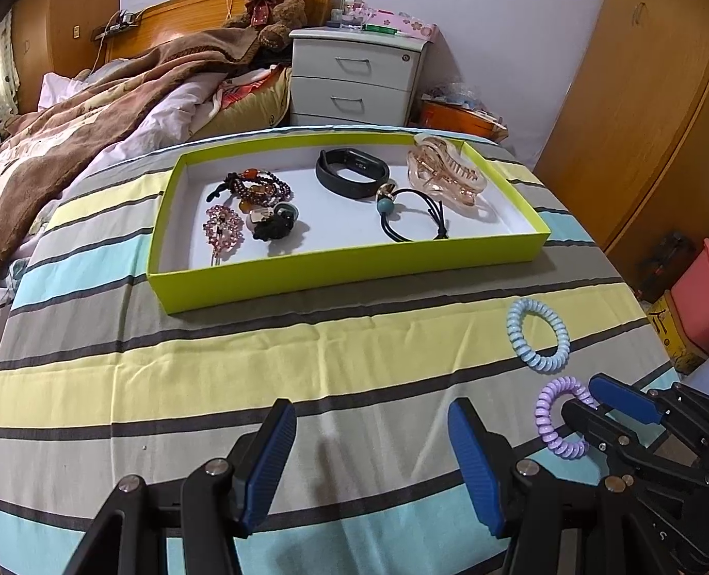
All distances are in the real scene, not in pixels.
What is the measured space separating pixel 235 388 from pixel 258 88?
0.969 m

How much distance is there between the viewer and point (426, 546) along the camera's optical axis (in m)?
0.105

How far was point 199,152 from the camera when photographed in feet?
0.771

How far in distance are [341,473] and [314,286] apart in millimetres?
106

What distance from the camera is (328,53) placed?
77.7 cm

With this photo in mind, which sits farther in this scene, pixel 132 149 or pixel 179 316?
pixel 132 149

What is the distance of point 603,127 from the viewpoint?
0.650 metres

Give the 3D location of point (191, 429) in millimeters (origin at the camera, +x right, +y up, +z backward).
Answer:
(-81, -67, -129)

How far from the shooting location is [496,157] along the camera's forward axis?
36.9 cm

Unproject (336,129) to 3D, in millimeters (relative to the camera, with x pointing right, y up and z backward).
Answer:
(-23, 189, -345)

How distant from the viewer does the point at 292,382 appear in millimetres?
153

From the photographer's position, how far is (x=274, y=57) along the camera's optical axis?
33.84 inches

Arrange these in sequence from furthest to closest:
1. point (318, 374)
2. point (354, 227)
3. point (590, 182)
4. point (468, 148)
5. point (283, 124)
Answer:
1. point (283, 124)
2. point (590, 182)
3. point (468, 148)
4. point (354, 227)
5. point (318, 374)

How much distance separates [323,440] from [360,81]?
100.0cm

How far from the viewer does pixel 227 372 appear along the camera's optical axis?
151 mm

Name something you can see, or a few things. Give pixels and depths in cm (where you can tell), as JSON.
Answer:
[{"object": "white nightstand", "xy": [355, 77], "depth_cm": 82.7}, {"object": "black band", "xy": [352, 172]}, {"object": "lime-green tray", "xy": [283, 283], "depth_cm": 17.7}, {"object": "brown blanket", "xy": [66, 138]}, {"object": "purple coil hair tie", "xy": [551, 422]}, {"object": "black hair tie", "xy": [417, 216]}]

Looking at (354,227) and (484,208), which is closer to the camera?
(354,227)

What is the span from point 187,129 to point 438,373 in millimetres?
718
